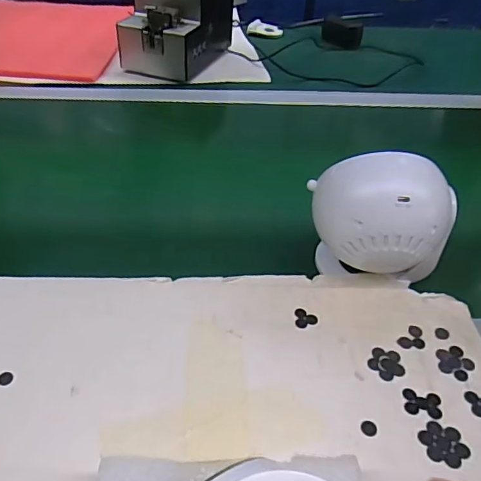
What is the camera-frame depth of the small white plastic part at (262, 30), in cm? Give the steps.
Edges: (247, 26), (283, 33)
Actual size parallel to the image plane ≈ 7.4 cm
Size in the image = √((283 - 247)² + (33 - 26)²) = 37 px
Focal length ≈ 480 px
Distance = focal length · actual size / size in the image = 480 · 7.4 / 37 = 96.0 cm
